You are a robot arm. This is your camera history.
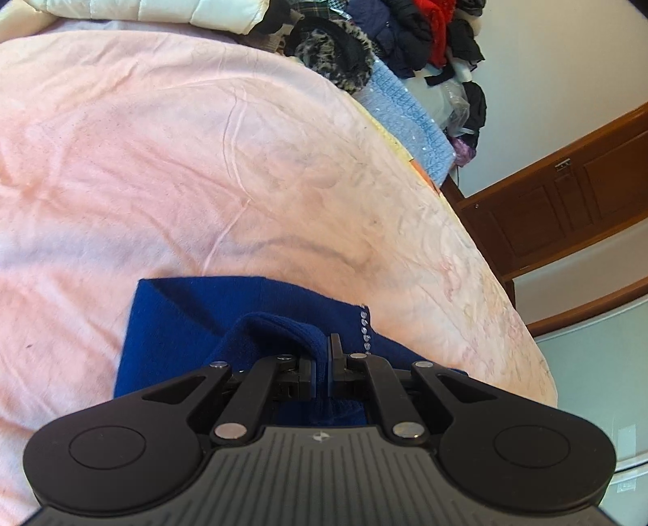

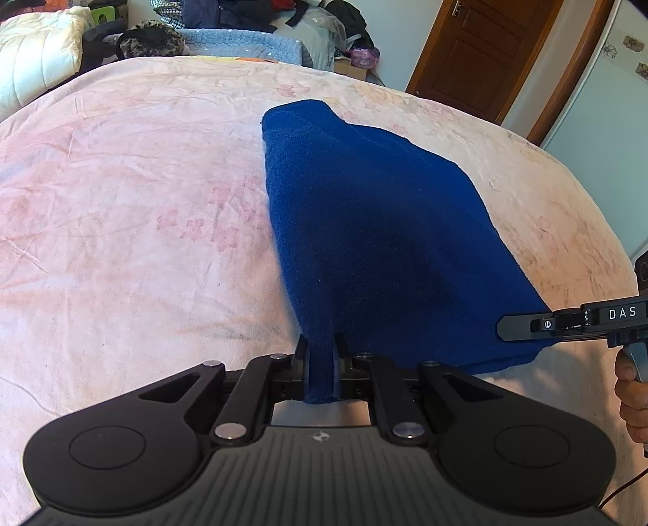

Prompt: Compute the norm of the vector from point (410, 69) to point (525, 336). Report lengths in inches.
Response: 92.2 inches

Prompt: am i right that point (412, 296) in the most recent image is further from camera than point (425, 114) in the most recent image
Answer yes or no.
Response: no

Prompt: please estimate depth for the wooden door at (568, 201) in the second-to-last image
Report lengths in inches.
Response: 66.9 inches

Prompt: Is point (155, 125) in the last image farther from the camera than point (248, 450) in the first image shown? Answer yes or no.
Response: yes

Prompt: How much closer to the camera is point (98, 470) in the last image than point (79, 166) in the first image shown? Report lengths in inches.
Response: 3.7 inches

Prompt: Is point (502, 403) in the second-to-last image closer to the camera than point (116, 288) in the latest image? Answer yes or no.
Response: yes

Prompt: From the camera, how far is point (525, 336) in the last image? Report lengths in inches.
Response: 6.7 inches

